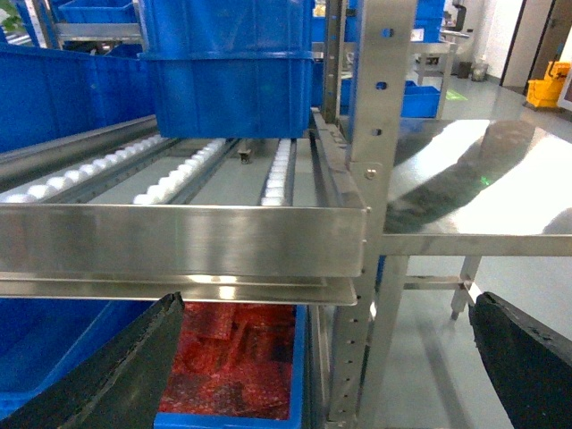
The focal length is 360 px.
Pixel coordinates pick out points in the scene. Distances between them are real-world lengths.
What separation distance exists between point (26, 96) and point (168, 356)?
0.679 meters

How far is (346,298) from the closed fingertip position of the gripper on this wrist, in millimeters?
247

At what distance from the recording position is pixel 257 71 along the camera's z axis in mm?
705

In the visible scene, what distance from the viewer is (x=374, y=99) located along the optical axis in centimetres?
37.3

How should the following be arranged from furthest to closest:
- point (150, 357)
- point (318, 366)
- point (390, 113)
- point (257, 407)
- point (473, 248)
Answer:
1. point (318, 366)
2. point (257, 407)
3. point (473, 248)
4. point (390, 113)
5. point (150, 357)

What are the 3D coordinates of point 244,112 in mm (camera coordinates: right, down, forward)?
(-97, -227, 742)

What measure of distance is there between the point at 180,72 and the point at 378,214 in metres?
0.516

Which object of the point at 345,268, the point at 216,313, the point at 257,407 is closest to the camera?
the point at 345,268

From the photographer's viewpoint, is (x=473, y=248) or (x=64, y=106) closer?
(x=473, y=248)

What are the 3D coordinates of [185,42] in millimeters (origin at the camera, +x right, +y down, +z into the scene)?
(-206, -350, 696)

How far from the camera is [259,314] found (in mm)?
903

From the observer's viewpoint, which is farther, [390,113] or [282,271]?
[390,113]

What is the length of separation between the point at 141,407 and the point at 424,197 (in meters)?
0.601

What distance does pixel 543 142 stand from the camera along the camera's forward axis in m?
0.875

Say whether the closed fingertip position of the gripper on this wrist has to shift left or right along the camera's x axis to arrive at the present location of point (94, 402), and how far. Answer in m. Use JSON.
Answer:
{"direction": "left", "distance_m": 0.043}

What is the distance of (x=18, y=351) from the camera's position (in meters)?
0.913

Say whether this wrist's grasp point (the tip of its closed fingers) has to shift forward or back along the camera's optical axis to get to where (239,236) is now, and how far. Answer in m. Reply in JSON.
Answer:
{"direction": "forward", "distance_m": 0.212}

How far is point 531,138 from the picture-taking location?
0.897 m

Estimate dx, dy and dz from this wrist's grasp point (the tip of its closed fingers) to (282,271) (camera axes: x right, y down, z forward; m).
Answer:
(-0.017, 0.022, 0.224)

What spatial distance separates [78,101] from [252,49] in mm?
368

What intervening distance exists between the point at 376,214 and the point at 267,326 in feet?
1.794

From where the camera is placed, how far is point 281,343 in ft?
2.851

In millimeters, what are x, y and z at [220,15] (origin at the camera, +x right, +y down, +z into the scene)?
(-133, -387, 669)

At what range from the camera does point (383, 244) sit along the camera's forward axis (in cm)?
51.8

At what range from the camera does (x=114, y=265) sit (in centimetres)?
33.2

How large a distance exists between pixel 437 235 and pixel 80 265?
442 millimetres

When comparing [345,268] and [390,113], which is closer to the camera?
[345,268]
